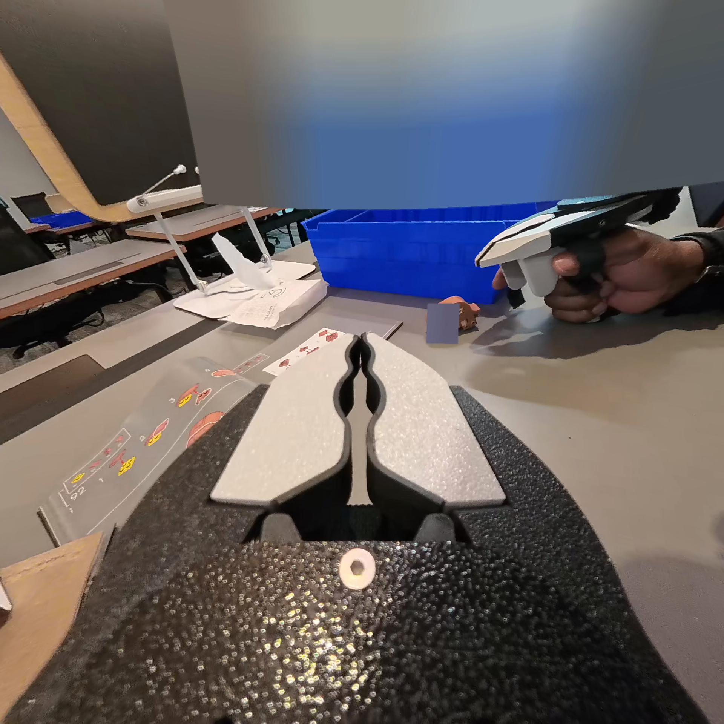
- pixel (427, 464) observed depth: 7.1 centimeters.
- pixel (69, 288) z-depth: 123.0 centimeters.
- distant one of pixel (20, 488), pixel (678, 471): Pixel (20, 488).
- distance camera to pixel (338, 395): 9.1 centimeters.
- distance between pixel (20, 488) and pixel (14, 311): 137.8 centimeters.
